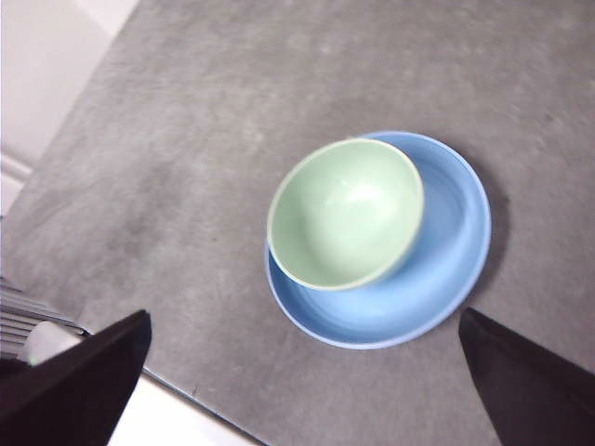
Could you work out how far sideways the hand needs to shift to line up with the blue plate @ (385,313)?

6.5 cm to the right

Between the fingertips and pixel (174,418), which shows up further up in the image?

the fingertips

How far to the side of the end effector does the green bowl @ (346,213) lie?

3.9 cm to the right

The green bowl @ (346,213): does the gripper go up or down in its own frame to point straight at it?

down

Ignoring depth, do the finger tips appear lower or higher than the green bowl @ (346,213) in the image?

lower

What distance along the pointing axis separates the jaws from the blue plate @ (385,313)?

18.9 cm

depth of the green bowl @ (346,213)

39.9 cm

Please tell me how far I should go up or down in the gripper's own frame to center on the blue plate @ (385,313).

12.2 cm down

